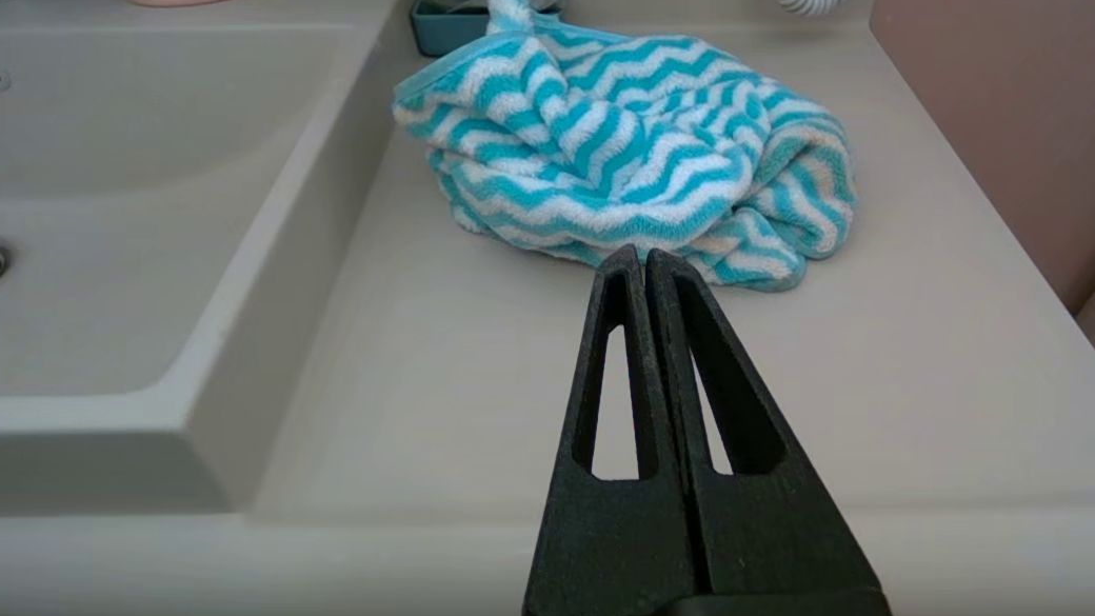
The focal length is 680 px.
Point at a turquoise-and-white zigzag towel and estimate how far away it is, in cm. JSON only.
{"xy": [618, 145], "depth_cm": 30.8}
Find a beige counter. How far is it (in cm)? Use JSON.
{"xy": [871, 354], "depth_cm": 31.9}
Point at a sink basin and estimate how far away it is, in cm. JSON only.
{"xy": [82, 122], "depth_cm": 46.7}
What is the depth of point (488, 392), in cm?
31.7
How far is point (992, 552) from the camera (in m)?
0.25
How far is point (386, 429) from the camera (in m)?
0.30
